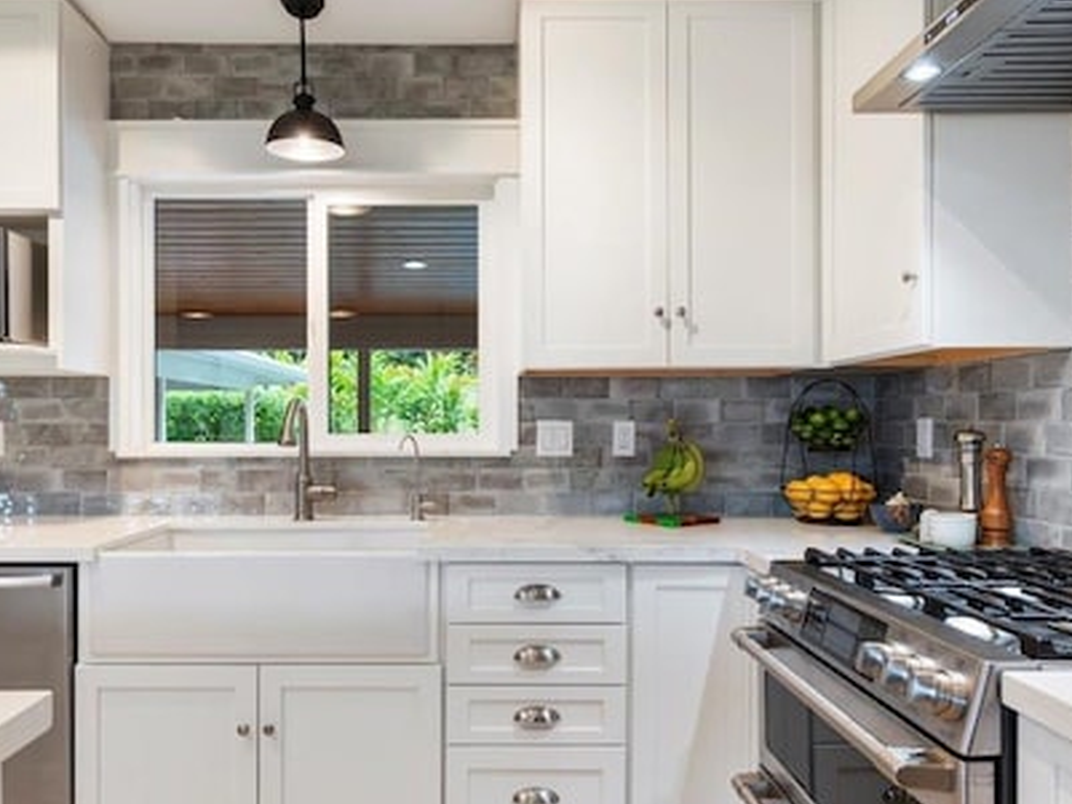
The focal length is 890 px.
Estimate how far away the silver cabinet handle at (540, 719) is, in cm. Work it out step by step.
Endpoints: (512, 717), (561, 717)
True span ≈ 12.5 cm
Apparent span = 561 - 512 = 49 px
Distance from the camera = focal length * true span / apparent span = 890 * 12.5 / 49 = 227.0 cm
